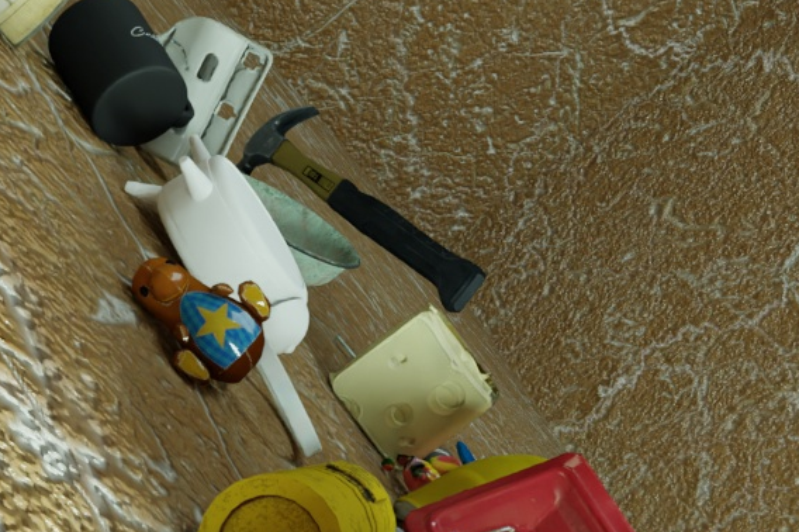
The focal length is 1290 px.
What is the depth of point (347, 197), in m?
1.23
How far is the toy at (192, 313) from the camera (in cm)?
80.2
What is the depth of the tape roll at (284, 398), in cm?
86.1
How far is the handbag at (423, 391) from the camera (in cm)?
114.9
